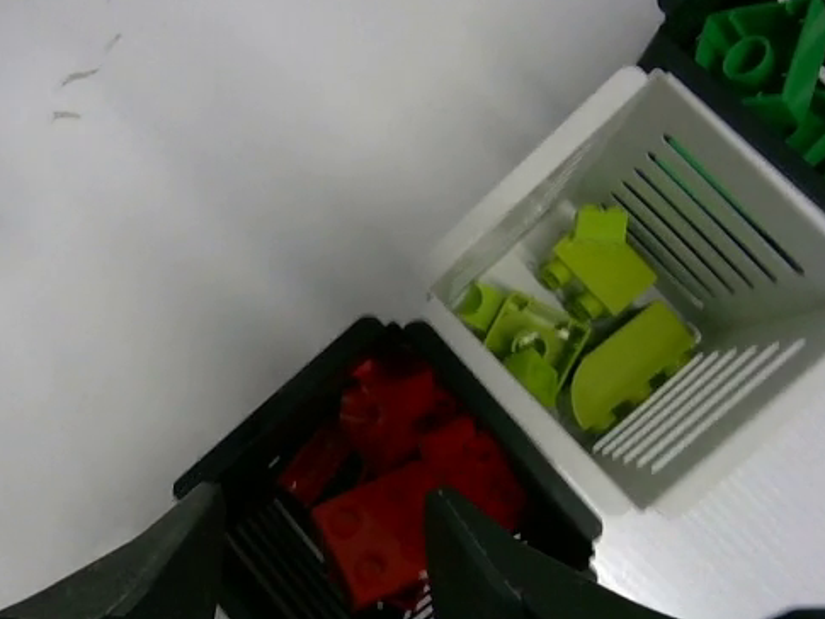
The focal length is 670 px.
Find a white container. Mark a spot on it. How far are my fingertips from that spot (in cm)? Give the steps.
Where the fingertips would meet: pixel (323, 498), depth ≈ 14.9 cm
White container: pixel (759, 272), depth ≈ 18.4 cm
Forward = object depth − fingertip depth = 18.4 − 14.9 = 3.5 cm
Right of the fingertips ≈ 12.0 cm
Down from the fingertips ≈ -5.7 cm
Total distance = √(forward² + right² + down²) = √(3.5² + 12.0² + (-5.7)²) = 13.7 cm
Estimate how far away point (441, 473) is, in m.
0.208
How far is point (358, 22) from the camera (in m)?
0.268
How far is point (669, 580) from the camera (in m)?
0.256
